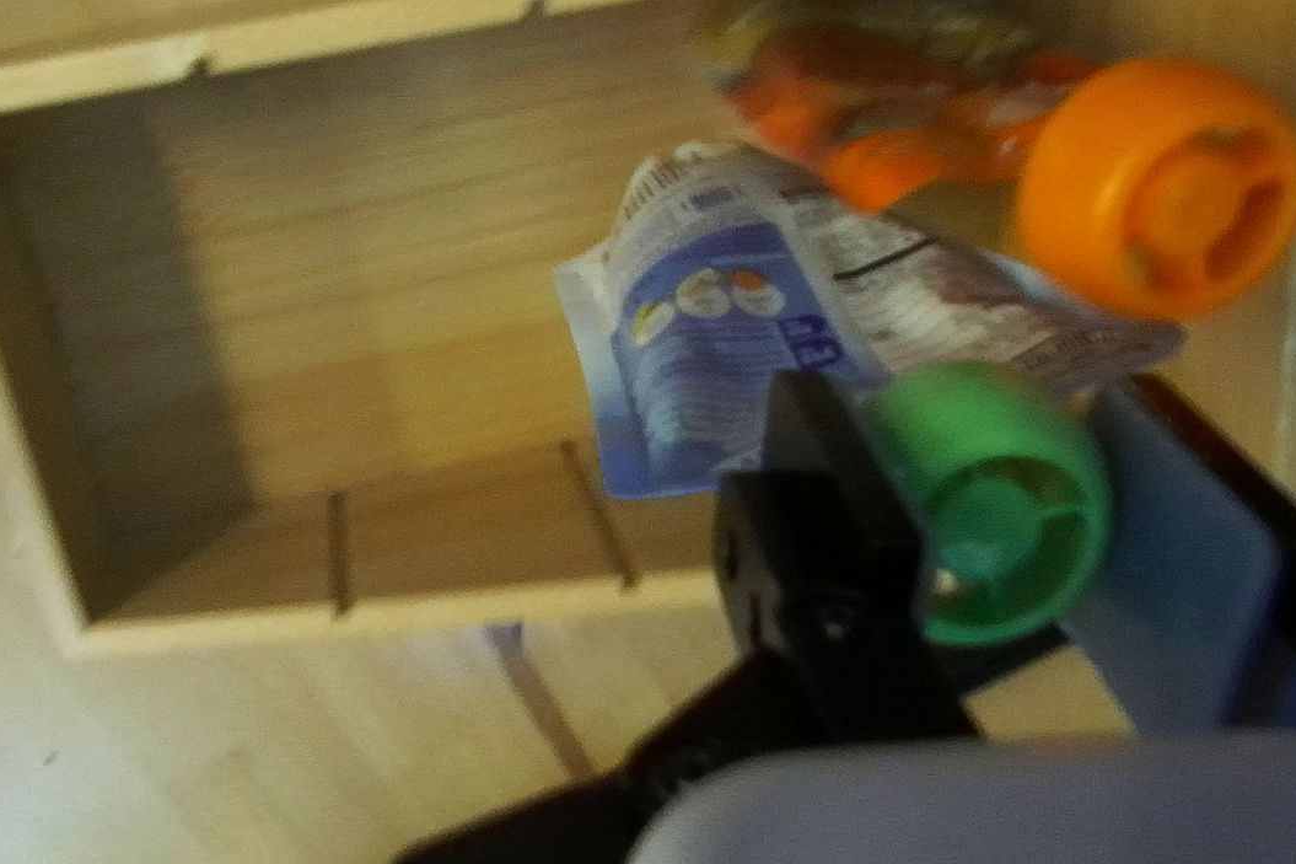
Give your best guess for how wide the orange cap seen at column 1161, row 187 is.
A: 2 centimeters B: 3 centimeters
B
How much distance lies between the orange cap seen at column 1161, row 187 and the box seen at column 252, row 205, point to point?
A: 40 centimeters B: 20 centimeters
B
